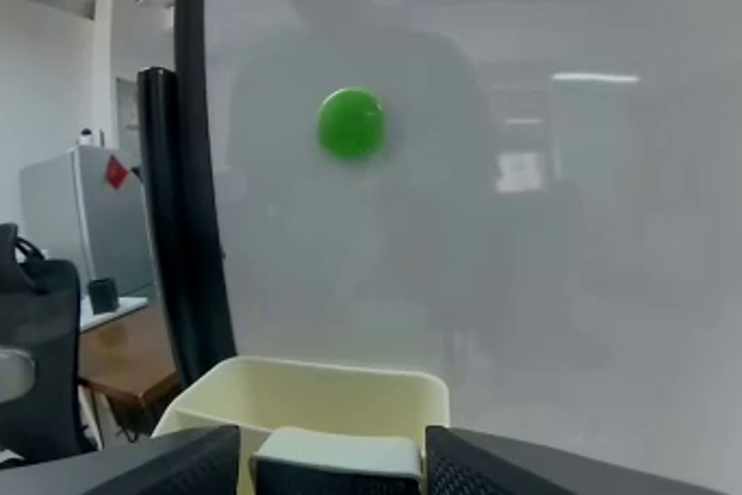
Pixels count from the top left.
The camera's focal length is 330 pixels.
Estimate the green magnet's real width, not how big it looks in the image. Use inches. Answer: 1.3 in
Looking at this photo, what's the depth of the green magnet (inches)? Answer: 5.8 in
